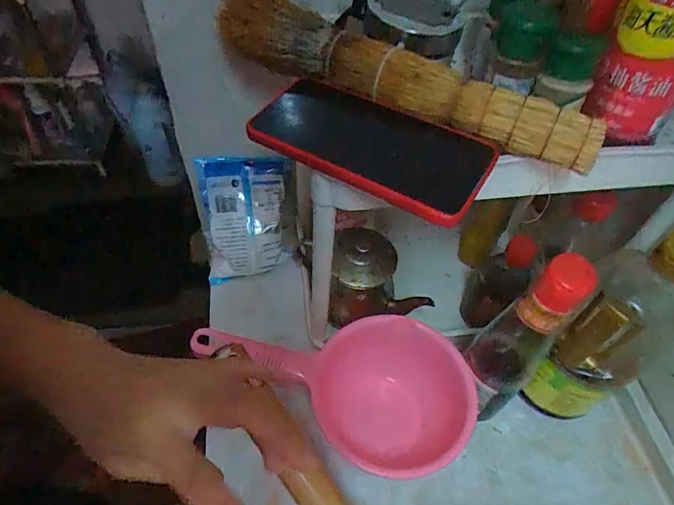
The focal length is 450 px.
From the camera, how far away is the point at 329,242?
385mm

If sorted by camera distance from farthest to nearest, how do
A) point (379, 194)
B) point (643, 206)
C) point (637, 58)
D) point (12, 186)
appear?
point (12, 186)
point (643, 206)
point (637, 58)
point (379, 194)

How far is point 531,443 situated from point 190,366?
1.326 feet

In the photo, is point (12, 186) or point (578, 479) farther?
point (12, 186)

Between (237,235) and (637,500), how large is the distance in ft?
1.768

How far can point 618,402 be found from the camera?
50.8cm

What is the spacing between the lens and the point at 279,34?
34.9 cm

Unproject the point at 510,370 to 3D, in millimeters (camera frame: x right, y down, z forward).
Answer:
(166, 113, 430)

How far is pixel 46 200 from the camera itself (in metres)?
0.624

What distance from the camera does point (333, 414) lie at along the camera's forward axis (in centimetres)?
48.2

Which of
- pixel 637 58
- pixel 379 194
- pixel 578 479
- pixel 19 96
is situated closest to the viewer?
pixel 379 194

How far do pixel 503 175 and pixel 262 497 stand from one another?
1.222ft

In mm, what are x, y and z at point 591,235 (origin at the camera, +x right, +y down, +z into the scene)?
(259, -17, 458)

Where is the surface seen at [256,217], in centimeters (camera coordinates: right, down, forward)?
(-10.5, -4.6, 58.6)

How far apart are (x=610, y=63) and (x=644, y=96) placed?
3.9cm

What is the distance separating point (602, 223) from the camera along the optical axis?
448 millimetres

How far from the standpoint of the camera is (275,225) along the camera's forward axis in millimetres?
597

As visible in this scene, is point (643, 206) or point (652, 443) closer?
point (643, 206)

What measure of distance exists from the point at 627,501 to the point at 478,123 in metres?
0.439

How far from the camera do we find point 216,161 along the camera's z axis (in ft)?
1.859

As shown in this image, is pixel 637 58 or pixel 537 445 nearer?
pixel 637 58

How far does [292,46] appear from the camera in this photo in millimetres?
358

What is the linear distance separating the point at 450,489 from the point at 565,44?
0.430 metres
